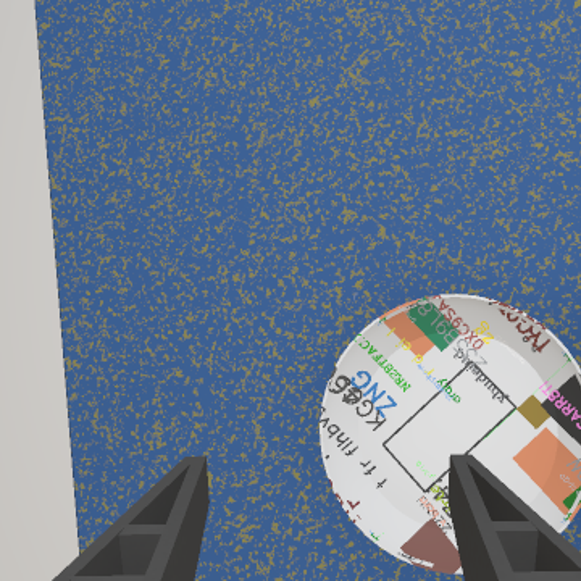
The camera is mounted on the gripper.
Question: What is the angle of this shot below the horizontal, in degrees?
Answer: 72

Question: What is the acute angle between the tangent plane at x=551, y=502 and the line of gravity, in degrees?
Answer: 52

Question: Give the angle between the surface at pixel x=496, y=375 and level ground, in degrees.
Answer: 0

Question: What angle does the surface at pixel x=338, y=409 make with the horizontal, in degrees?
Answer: 41

